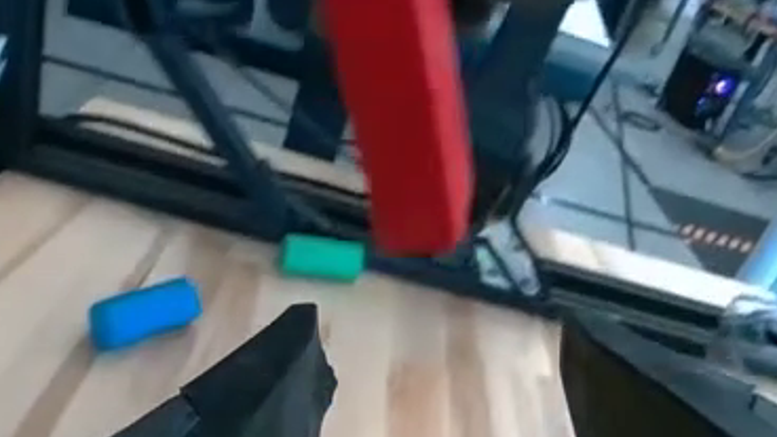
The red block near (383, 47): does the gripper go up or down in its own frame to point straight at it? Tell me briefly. Shift up.
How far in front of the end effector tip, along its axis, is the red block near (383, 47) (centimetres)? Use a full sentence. Ignoring sideways offset, the red block near (383, 47) is ahead of the fingertips along the gripper's axis by 0.9 cm.
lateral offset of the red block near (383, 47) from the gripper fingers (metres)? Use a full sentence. Seen from the wrist camera, the red block near (383, 47) is offset from the fingertips by 0.011 m to the left.
